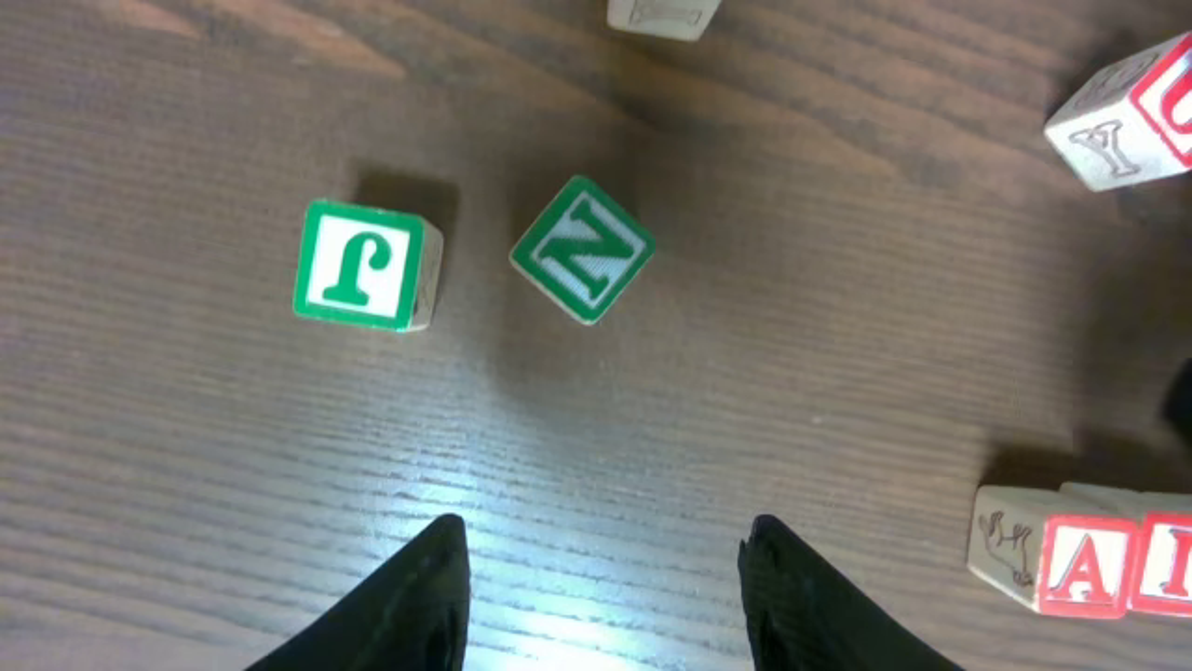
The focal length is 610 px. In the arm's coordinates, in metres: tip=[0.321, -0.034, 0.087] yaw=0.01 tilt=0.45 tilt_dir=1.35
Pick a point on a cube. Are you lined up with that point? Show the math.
Cube: pixel (1120, 131)
Where the gripper would land: (563, 437)
Error right in the picture ~ 0.165 m
Error up in the picture ~ 0.096 m
Picture right, in the arm's axes = (cos(yaw), sin(yaw)) = (cos(0.01), sin(0.01)) = (1.000, 0.010)
Picture up, in the arm's axes = (-sin(yaw), cos(yaw)) = (-0.010, 1.000)
Move = error right * picture right + error up * picture up = 0.165 * (1.000, 0.010) + 0.096 * (-0.010, 1.000) = (0.164, 0.098) m
Goal = tip + move = (0.321, -0.034) + (0.164, 0.098) = (0.485, 0.064) m
Length of the move = sqrt(0.164**2 + 0.098**2) = 0.191 m
Lined up (within 0.02 m)? 0.191 >= 0.02, so no
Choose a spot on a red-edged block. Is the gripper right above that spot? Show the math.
Red-edged block: pixel (1090, 543)
Where the gripper would land: (563, 437)
Error right in the picture ~ 0.155 m
Error up in the picture ~ -0.027 m
Picture right, in the arm's axes = (cos(yaw), sin(yaw)) = (cos(0.01), sin(0.01)) = (1.000, 0.010)
Picture up, in the arm's axes = (-sin(yaw), cos(yaw)) = (-0.010, 1.000)
Move = error right * picture right + error up * picture up = 0.155 * (1.000, 0.010) + (-0.027) * (-0.010, 1.000) = (0.155, -0.025) m
Goal = tip + move = (0.321, -0.034) + (0.155, -0.025) = (0.476, -0.059) m
Length of the move = sqrt(0.155**2 + (-0.025)**2) = 0.157 m
Lined up (within 0.02 m)? 0.157 >= 0.02, so no
